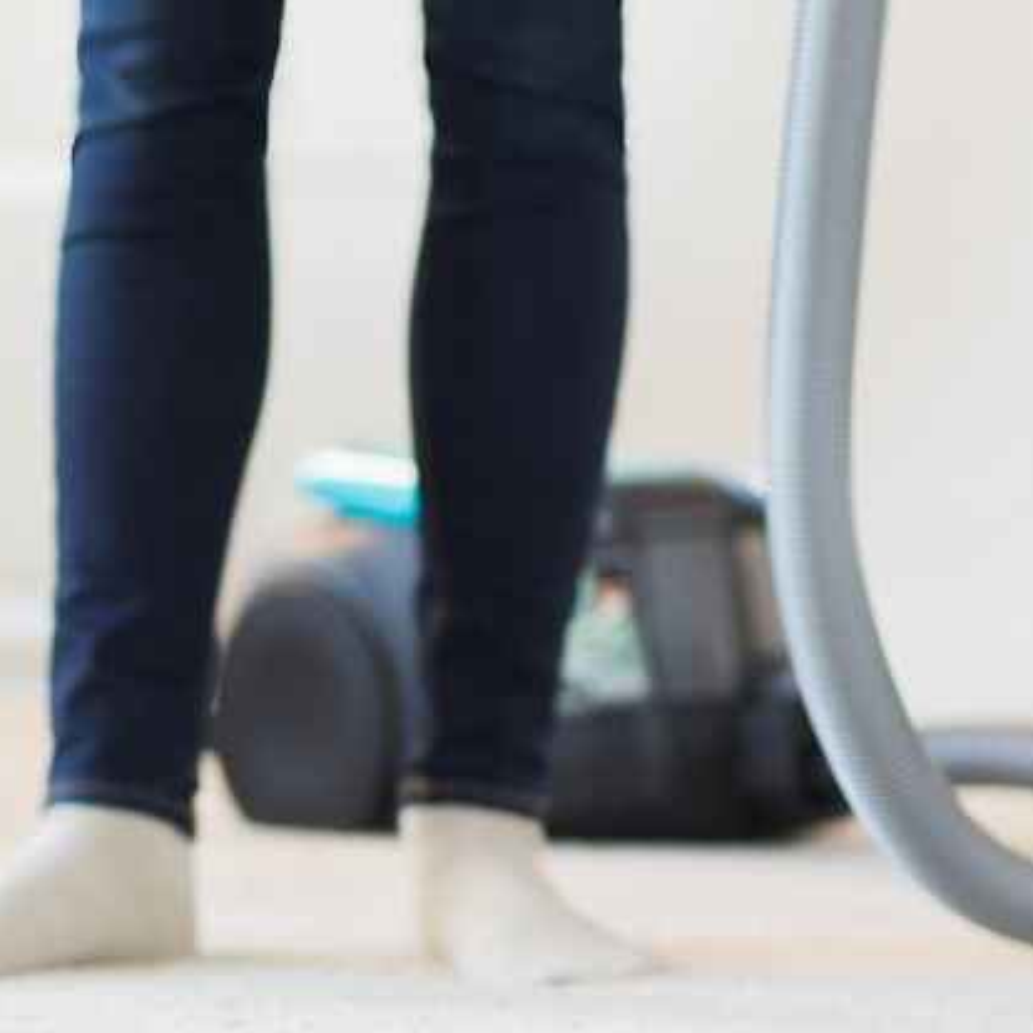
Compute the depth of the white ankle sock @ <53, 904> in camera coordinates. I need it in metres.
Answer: About 2.62 m
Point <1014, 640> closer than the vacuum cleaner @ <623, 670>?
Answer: No
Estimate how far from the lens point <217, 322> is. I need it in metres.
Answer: About 2.63 m
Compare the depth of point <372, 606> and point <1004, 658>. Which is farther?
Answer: Point <1004, 658>
